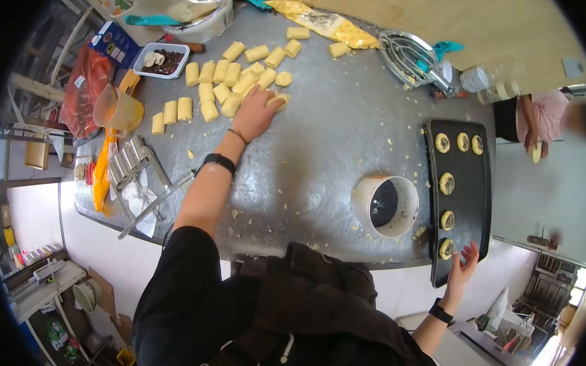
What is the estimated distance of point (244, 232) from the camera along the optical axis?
522 millimetres

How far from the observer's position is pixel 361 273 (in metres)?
0.475

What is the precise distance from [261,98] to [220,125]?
0.467 feet

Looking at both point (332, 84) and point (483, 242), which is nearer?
point (332, 84)

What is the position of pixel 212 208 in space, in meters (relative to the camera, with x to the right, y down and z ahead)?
(-0.153, 0.048, 0.369)

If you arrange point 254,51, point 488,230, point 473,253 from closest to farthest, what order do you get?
point 473,253 → point 254,51 → point 488,230

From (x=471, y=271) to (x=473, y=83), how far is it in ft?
2.420

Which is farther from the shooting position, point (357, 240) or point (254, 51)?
point (357, 240)

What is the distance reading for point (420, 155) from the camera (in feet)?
1.883

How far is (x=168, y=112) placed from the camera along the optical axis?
464mm

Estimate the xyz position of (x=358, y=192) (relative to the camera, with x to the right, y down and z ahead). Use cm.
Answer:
(17.0, 2.5, 52.1)

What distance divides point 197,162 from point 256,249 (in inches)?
10.94

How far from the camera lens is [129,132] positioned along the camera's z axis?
46.7 centimetres

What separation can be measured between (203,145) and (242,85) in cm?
18.3

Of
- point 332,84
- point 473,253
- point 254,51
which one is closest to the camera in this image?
point 473,253

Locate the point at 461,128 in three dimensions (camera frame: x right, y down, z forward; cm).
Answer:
(63.2, -21.6, 57.5)

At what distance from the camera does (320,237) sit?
548 millimetres

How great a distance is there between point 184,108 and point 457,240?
3.314ft

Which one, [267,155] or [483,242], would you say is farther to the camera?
[483,242]

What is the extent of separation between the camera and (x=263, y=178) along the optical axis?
0.526 meters

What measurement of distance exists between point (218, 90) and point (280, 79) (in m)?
0.162

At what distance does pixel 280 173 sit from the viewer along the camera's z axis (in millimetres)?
529

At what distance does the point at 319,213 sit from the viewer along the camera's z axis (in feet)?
1.792
